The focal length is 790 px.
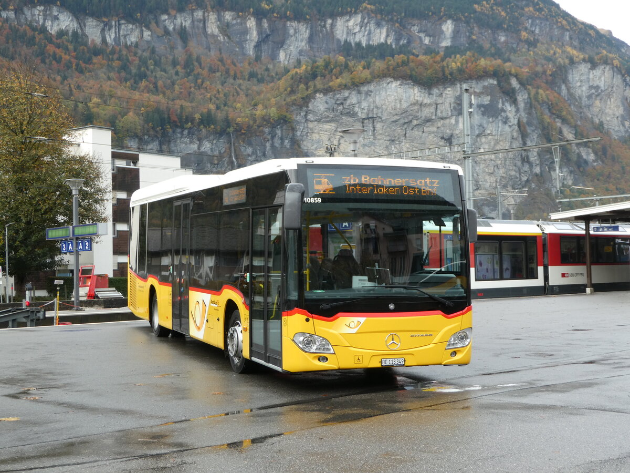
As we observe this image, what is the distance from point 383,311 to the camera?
29.4ft

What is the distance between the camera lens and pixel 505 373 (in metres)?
10.8

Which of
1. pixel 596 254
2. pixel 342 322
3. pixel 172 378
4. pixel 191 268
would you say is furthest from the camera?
pixel 596 254

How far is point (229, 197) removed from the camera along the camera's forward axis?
11211mm

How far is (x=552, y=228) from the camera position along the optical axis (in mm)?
34656

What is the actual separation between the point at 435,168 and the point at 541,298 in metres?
22.8

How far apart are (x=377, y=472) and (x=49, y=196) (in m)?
43.6

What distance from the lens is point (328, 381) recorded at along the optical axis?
10.4m

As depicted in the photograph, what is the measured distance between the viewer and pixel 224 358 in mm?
12781

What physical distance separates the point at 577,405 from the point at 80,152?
6120 cm

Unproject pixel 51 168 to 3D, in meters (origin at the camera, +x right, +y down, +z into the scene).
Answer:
(-15.53, -4.00, 46.66)

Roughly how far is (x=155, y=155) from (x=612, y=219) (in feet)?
162

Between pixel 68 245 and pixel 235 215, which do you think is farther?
pixel 68 245

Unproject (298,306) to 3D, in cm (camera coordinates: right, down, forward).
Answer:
(-19, 78, 893)

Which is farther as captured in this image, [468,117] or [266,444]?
[468,117]

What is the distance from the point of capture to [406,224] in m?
9.27

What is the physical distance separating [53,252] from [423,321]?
44304 millimetres

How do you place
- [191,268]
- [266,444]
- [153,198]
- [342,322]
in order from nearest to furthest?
[266,444] → [342,322] → [191,268] → [153,198]

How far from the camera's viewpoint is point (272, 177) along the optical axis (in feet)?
31.9

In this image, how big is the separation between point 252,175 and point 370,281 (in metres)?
2.38

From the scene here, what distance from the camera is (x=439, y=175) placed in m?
9.67

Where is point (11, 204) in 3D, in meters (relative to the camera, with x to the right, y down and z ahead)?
(-17.54, -1.83, 45.78)
